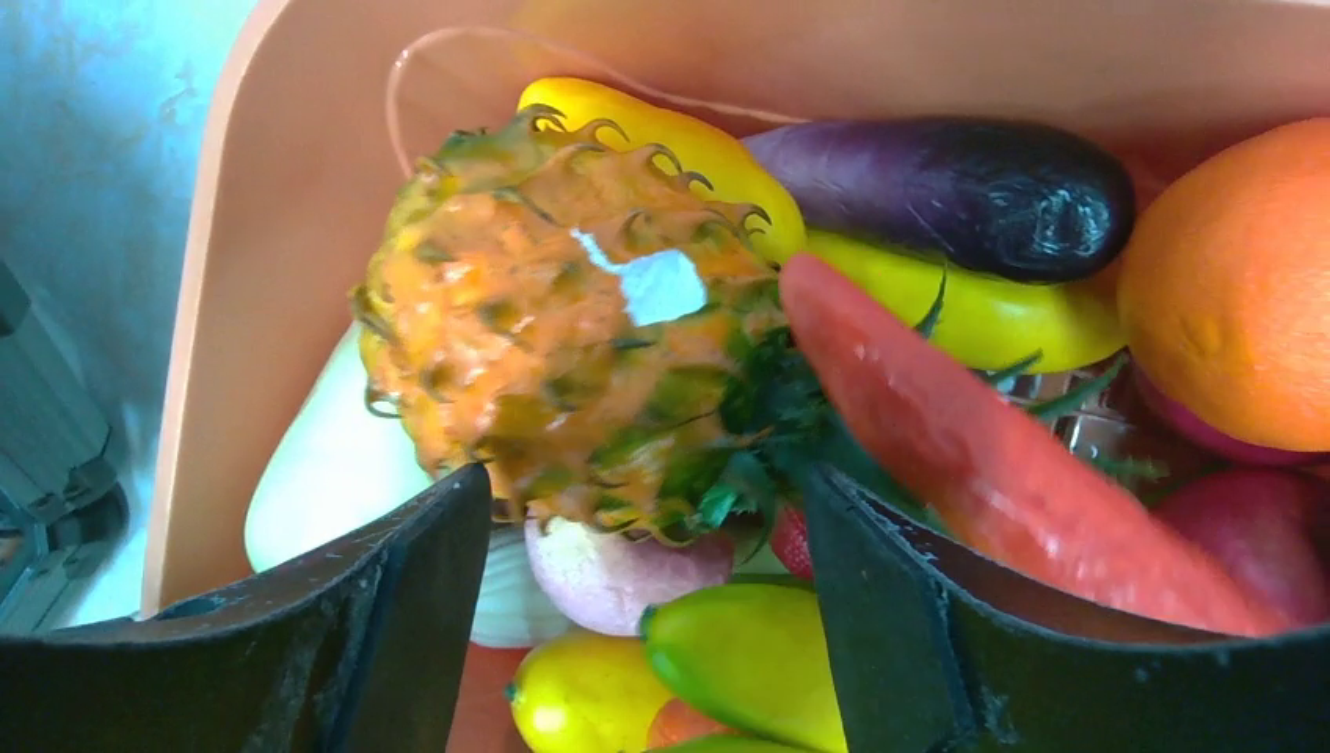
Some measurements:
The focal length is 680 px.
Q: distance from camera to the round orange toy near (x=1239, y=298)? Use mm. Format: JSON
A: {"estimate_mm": 143}
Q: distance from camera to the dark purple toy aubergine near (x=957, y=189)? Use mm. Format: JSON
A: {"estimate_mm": 190}
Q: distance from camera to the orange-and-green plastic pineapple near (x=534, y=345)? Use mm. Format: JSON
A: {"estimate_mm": 124}
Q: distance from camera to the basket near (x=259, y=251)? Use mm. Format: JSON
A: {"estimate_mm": 197}
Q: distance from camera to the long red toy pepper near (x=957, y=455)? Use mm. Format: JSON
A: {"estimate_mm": 122}
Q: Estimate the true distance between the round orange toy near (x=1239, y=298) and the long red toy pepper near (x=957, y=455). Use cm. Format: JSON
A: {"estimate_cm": 7.9}
